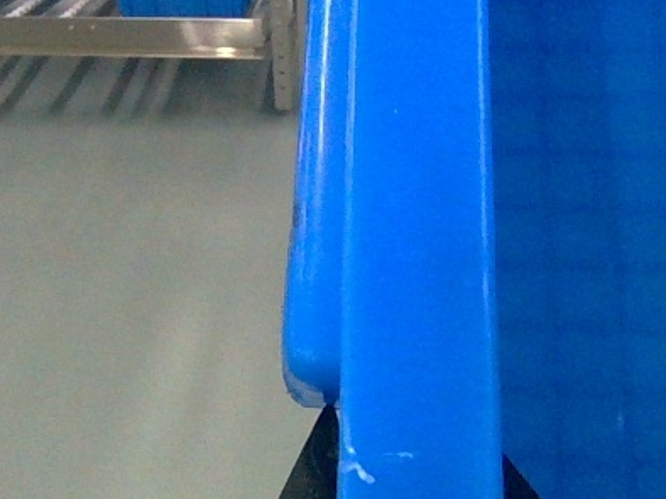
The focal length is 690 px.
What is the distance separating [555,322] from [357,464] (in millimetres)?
178

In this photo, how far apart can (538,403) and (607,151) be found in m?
0.09

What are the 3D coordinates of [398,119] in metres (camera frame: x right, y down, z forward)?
(0.007, -0.014, 0.072)

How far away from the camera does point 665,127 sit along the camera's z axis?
0.24 metres

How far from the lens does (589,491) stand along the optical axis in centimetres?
21.0

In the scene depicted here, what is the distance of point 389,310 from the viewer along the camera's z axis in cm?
6.6

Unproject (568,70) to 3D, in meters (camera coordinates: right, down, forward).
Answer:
(0.085, -0.065, 0.250)

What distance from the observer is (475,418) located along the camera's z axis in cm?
6.4

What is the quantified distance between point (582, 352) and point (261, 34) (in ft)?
5.24

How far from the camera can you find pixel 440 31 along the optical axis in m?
0.07

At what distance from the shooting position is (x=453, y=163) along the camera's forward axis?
0.07 m

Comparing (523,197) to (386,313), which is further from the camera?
(523,197)

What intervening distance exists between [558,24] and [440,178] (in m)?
0.21

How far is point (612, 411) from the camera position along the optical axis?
217 millimetres

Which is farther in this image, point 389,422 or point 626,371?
point 626,371

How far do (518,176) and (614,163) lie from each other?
0.03 metres

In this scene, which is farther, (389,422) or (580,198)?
(580,198)

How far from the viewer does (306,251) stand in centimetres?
7.4

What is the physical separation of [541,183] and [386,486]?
195 millimetres

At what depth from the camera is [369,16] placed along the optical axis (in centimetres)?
7.5

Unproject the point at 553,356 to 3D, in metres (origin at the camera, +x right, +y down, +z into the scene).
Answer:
(0.072, 0.035, 0.222)
